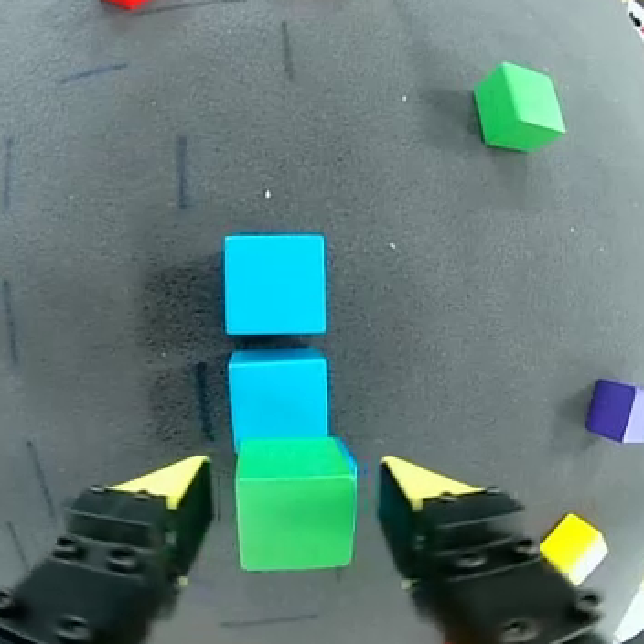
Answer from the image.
[request] Could you work out the distance between the green cube @ (295, 482) and the blue cube @ (273, 273)?
[reply] 5.9 centimetres
[request] In this image, is the blue cube @ (273, 273) narrower than 4.3 centimetres? Reply YES or NO.
[reply] YES
[request] Of the green cube @ (295, 482) and the blue cube @ (273, 273), which sits deeper in the scene?
[reply] The blue cube
